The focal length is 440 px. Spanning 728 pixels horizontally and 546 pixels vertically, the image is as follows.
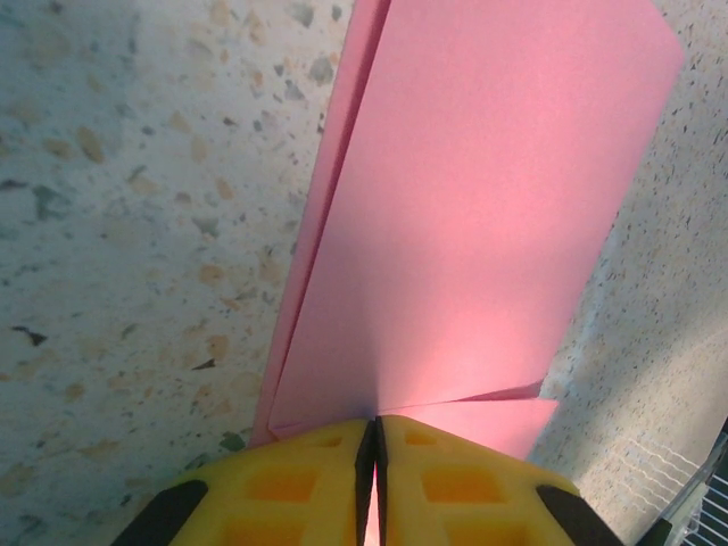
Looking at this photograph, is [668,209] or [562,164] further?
[668,209]

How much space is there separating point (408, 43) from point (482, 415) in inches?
3.83

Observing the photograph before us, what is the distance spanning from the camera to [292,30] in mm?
55

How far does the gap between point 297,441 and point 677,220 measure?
168 millimetres

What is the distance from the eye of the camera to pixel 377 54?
6.4cm

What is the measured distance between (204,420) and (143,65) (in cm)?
4.9

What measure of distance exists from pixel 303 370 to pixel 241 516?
0.081 ft

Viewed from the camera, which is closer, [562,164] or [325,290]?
[325,290]

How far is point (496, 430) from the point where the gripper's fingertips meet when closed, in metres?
0.06

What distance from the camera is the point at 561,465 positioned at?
18.2cm

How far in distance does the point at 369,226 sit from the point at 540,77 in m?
0.05

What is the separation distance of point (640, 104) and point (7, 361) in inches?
5.70

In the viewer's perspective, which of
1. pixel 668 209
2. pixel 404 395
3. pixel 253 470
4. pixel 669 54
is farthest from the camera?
pixel 668 209

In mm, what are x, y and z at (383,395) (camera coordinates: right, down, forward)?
(4, 26, 93)

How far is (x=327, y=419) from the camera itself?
84mm

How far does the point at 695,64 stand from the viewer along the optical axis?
131 millimetres

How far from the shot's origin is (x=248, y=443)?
0.07m

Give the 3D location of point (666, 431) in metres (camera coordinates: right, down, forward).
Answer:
(0.205, 0.108, 0.296)

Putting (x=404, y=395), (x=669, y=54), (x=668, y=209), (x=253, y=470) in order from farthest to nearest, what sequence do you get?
1. (x=668, y=209)
2. (x=669, y=54)
3. (x=404, y=395)
4. (x=253, y=470)

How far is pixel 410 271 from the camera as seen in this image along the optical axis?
85 millimetres

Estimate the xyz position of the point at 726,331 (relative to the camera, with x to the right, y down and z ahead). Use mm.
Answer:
(258, 42, 311)

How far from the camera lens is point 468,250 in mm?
94

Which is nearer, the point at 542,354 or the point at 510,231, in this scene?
the point at 510,231

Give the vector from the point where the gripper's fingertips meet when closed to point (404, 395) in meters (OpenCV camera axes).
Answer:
(0.008, -0.007, 0.004)

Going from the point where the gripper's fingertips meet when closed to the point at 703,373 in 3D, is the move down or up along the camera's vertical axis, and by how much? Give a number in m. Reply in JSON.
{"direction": "down", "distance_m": 0.038}

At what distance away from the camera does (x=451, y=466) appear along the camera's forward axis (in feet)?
0.23

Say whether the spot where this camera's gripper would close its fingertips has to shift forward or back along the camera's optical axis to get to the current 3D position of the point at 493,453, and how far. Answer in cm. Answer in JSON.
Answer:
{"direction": "back", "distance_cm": 2.1}
